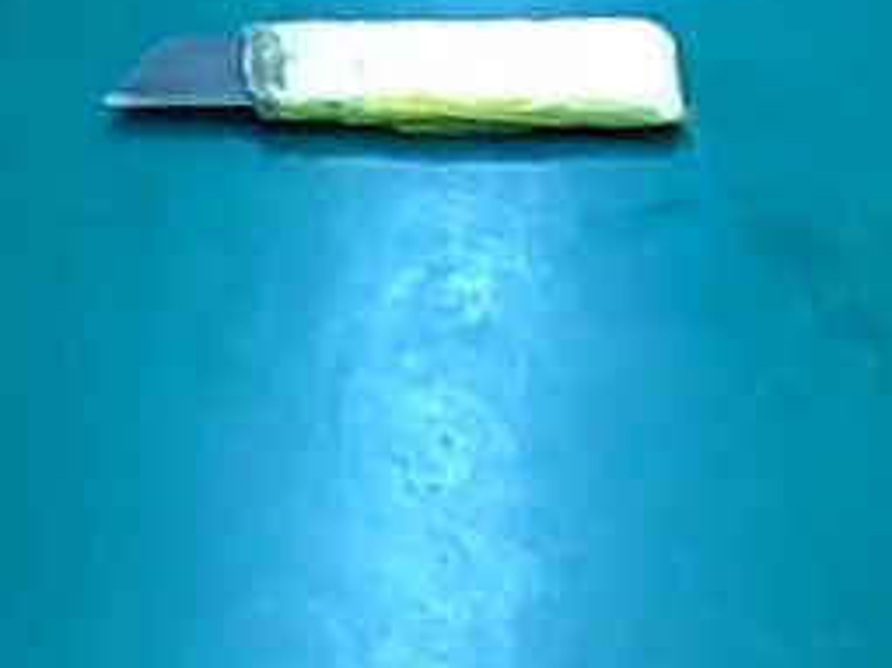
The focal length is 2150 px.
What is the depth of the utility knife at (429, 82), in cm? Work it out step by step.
Edges: (119, 82), (684, 82)
Actual size across the view: about 10.8 cm
Apparent size = 684 - 119 = 565 px
Depth = focal length * actual size / apparent size = 2150 * 10.8 / 565 = 41.1 cm
